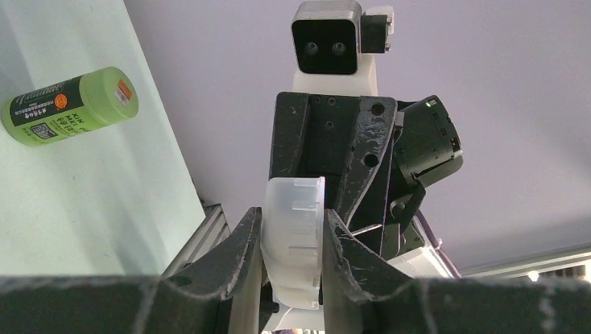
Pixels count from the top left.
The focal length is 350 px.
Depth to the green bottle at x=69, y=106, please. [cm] Roughly 30.5 cm
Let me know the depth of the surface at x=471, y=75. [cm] Roughly 64.2 cm
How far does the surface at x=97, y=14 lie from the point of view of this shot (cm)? Roughly 50.3 cm
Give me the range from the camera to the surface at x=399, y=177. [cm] Roughly 29.9 cm
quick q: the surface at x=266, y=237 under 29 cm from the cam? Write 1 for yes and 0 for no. 1
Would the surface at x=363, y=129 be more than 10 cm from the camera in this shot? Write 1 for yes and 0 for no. 1
